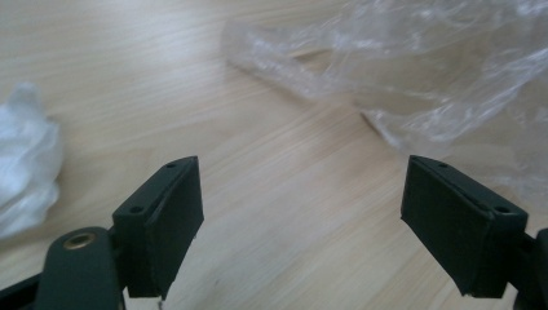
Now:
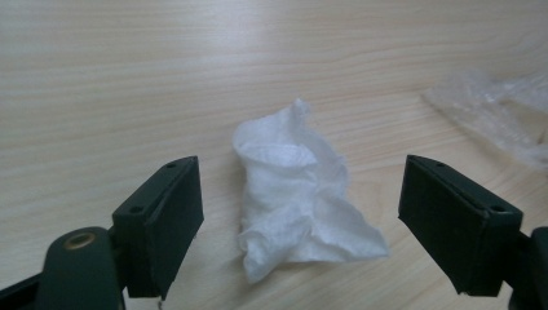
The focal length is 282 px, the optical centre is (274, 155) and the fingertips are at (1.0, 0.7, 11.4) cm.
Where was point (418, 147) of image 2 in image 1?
[209, 107]
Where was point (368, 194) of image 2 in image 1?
[133, 160]
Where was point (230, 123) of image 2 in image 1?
out of view
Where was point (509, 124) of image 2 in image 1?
[306, 68]
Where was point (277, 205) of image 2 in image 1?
out of view
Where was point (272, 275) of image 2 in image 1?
out of view
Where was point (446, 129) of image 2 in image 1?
[247, 85]
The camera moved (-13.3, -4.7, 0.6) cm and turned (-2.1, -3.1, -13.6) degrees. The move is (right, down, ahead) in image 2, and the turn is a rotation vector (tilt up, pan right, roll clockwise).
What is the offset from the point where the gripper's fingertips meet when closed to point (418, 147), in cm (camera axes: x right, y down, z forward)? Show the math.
In image 1: (209, 107)
Lens distortion: small
Corrected for the turn = (209, 107) rotated by (2.1, 3.1, 13.6) degrees = (239, 85)
Shift in x = 239 - 418 = -179 px
Pixels from centre = 239 - 274 = -35 px
Depth = (focal length * move right - pixels from centre * move ahead) / shift = (282 * (-13.3) - (-35) * 0.6) / (-179) = (-3750.6 - (-21)) / (-179) = -3729.6 / (-179) = 20.8 cm
Right of the camera = (x - centre x) * depth / focal length = (418 - 274) * 20.8 / 282 = 10.6 cm
Down from the camera = (y - centre y) * depth / focal length = (147 - 155) * 20.8 / 282 = -0.6 cm
Offset = (right, down, depth) - fingertips = (10.6, -0.6, 20.8) - (1.0, 0.7, 11.4) = (9.6, -1.3, 9.4) cm
Between the fingers? no
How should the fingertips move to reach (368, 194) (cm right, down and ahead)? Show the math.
In image 1: (133, 160)
Lens distortion: small
Corrected for the turn = (133, 160) rotated by (2.1, 3.1, 13.6) degrees = (155, 119)
Shift in x = 155 - 368 = -213 px
Pixels from centre = 155 - 274 = -119 px
Depth = (focal length * move right - pixels from centre * move ahead) / shift = (282 * (-13.3) - (-119) * 0.6) / (-213) = (-3750.6 - (-71.4)) / (-213) = -3679.2 / (-213) = 17.3 cm
Right of the camera = (x - centre x) * depth / focal length = (368 - 274) * 17.3 / 282 = 5.8 cm
Down from the camera = (y - centre y) * depth / focal length = (194 - 155) * 17.3 / 282 = 2.4 cm
Offset = (right, down, depth) - fingertips = (5.8, 2.4, 17.3) - (1.0, 0.7, 11.4) = (4.8, 1.7, 5.9) cm
Between the fingers? no
